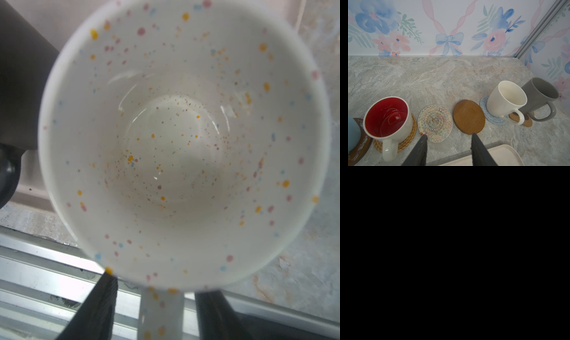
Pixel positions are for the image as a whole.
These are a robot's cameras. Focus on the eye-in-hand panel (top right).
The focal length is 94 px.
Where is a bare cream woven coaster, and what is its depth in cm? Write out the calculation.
Position in the image: (435, 123)
Opposite edges: (420, 111), (449, 133)
Apparent size = √((449 − 420)² + (133 − 111)²) = 36 px
Real size ≈ 10.7 cm
Distance = focal length × real size ÷ apparent size = 94 × 10.7 ÷ 36 = 27.9 cm
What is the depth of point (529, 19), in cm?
49.2
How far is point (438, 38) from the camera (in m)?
0.454
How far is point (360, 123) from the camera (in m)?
0.245
